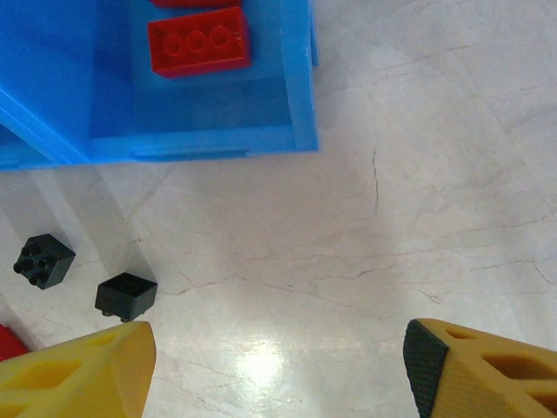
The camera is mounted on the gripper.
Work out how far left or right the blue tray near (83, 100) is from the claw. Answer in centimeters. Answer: Left 11.6 centimeters.
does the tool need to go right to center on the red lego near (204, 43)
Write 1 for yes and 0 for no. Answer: 0
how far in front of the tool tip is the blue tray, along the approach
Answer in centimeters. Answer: 14.3 centimeters.
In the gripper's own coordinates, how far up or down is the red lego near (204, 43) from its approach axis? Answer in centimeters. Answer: Up 7.2 centimeters.
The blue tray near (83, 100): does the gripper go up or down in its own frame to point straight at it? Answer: Up.
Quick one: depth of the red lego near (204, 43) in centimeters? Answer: 21.8 centimeters.
